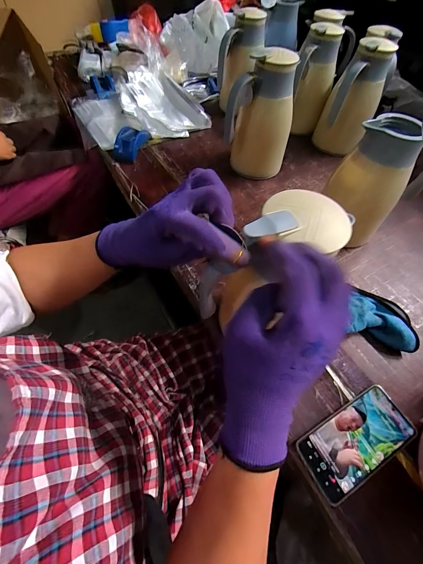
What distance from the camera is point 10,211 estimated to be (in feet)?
2.59

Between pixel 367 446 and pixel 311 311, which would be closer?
pixel 311 311

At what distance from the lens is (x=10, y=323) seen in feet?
1.05

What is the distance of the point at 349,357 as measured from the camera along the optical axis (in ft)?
1.46

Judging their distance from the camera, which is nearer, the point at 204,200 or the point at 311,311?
the point at 311,311

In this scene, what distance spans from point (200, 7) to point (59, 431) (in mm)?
1417

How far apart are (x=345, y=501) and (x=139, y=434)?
0.927 feet

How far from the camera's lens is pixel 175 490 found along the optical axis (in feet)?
1.27

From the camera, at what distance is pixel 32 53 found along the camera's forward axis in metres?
1.26

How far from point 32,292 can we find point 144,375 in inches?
9.46

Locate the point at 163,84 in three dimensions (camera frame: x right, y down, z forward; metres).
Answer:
(-0.172, -0.711, 0.895)

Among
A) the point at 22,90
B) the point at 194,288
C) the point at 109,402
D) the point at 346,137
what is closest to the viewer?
the point at 109,402

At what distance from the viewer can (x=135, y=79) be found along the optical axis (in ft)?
2.85

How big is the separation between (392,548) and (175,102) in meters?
1.11

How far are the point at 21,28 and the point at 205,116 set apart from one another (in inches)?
48.18

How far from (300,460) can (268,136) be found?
2.062 feet

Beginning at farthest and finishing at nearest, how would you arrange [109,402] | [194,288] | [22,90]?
[22,90], [194,288], [109,402]

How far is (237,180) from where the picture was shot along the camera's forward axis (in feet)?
2.25

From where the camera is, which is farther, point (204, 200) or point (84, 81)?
point (84, 81)

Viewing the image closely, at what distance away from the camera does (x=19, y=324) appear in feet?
1.09

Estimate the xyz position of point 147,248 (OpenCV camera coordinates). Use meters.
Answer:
(-0.062, -0.033, 0.250)

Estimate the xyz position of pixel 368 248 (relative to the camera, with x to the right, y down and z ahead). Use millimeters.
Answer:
(348, -75, 573)

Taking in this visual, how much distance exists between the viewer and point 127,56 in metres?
0.90
